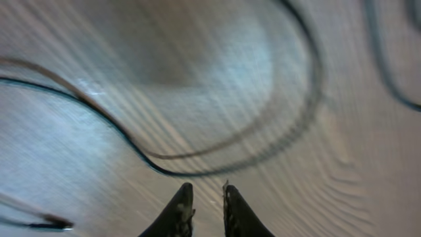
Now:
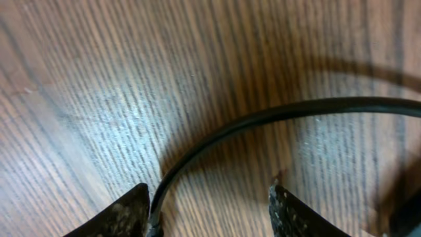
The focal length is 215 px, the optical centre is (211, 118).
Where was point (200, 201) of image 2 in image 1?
out of view
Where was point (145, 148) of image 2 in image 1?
out of view
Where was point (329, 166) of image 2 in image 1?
out of view
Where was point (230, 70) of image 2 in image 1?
out of view
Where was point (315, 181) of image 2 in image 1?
out of view
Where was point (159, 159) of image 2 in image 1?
out of view
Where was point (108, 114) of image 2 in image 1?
out of view
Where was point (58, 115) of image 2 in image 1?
out of view
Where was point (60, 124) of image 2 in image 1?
out of view
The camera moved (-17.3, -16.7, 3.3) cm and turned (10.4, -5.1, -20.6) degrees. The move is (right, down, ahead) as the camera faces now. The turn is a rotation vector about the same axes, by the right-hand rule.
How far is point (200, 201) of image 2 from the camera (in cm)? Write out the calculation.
Same point in image 1: out of view, so can't triangulate
Depth ≈ 10.8 cm
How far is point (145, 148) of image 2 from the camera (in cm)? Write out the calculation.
Same point in image 1: out of view, so can't triangulate
Depth ≈ 10.1 cm
